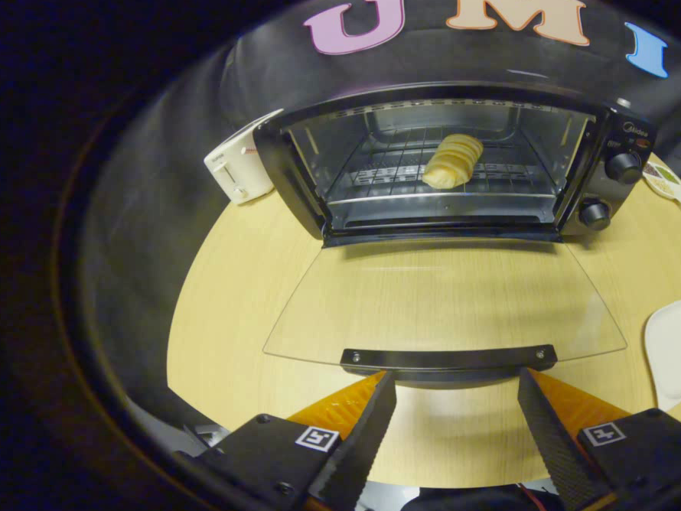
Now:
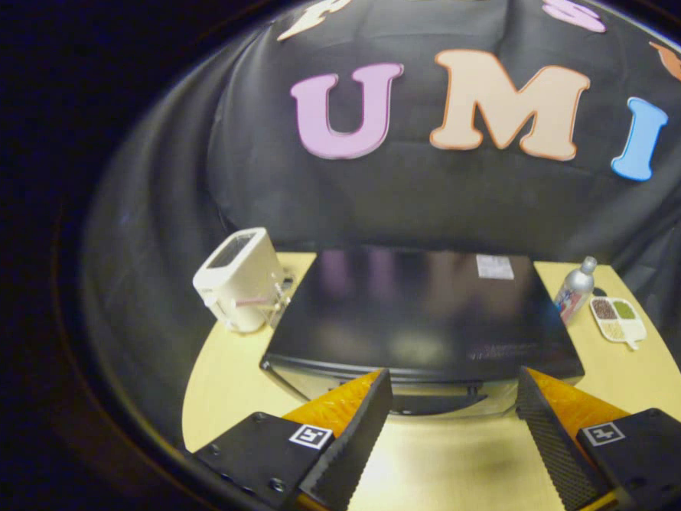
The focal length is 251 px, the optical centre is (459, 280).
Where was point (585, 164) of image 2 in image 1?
[601, 52]
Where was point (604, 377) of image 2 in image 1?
[658, 230]
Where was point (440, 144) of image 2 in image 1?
[457, 26]
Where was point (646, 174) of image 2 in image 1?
[663, 74]
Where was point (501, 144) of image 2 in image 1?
[516, 27]
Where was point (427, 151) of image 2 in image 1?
[444, 34]
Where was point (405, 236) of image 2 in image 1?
hidden
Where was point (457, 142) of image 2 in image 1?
[473, 25]
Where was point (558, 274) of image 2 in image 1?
hidden
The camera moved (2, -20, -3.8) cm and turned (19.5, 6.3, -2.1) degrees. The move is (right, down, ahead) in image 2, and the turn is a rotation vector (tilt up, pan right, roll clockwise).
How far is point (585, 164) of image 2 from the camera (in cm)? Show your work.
In image 1: (601, 52)
Lens distortion: too large to triangulate
Depth by eye ≈ 53.9 cm
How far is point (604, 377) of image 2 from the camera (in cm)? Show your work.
In image 1: (658, 230)
Lens distortion: too large to triangulate
Depth by eye ≈ 42.3 cm
